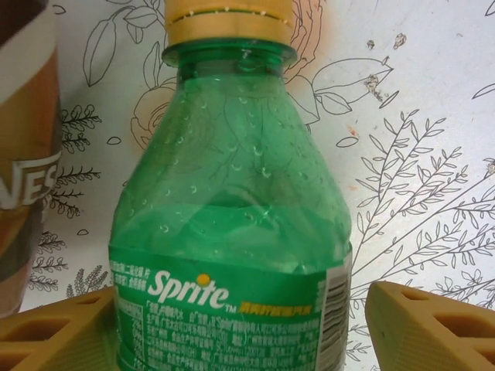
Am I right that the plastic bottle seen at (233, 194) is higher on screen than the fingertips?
Yep.
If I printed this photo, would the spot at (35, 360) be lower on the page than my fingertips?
Yep.
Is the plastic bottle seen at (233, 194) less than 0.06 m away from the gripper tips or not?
Yep
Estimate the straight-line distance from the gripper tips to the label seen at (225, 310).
37 mm in a straight line.
